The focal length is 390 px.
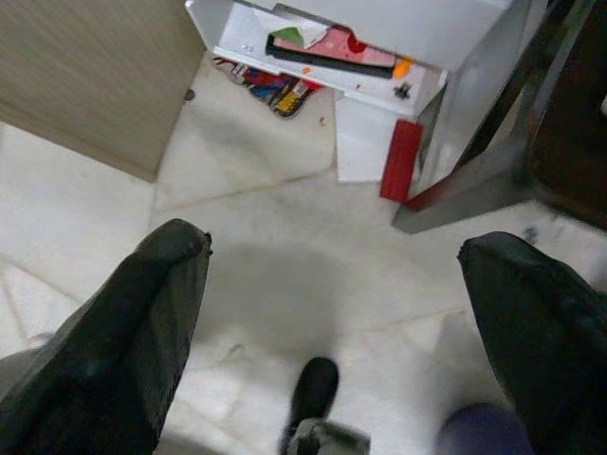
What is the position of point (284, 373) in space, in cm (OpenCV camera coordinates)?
(-3.5, 25.6, 65.0)

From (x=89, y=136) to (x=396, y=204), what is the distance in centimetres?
47.3

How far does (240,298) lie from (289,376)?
0.157 m

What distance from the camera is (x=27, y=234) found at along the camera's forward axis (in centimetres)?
68.2

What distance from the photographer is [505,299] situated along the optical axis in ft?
0.265

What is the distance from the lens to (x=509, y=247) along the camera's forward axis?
0.283ft

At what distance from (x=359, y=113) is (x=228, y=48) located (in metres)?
0.245

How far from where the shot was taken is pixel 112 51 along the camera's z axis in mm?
455

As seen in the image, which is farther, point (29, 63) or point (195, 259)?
point (29, 63)

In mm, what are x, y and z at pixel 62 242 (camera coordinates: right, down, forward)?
(-431, 34, 679)

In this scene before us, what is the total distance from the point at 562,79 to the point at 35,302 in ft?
2.653

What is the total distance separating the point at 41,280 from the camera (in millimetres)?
678

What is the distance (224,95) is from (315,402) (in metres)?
0.540

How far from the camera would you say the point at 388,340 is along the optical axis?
2.133ft

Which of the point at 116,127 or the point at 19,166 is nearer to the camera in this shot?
the point at 116,127

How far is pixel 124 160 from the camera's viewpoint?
57.9 cm

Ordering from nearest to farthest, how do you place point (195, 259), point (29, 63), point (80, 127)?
point (195, 259) < point (29, 63) < point (80, 127)

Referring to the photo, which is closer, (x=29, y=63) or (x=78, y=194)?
(x=29, y=63)

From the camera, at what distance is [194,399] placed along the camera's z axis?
2.132 ft

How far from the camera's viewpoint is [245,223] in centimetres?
67.1

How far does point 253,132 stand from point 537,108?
497mm

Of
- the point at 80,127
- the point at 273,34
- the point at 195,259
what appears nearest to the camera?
the point at 195,259

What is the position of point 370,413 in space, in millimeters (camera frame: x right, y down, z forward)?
(111, 321, 644)
